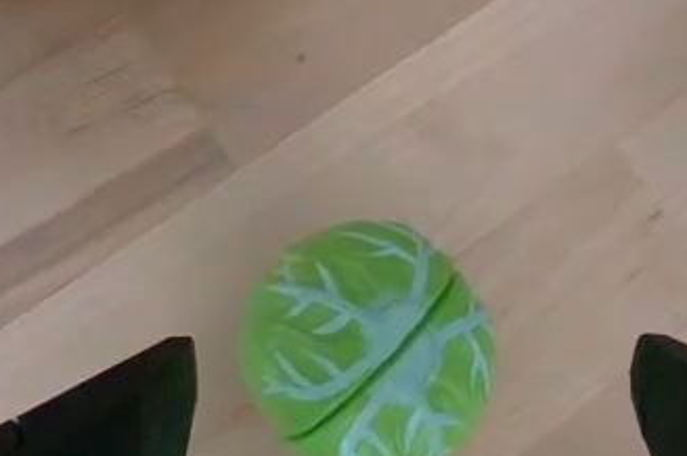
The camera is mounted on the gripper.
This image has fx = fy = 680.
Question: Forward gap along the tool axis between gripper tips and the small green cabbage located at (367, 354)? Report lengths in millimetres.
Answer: 7 mm

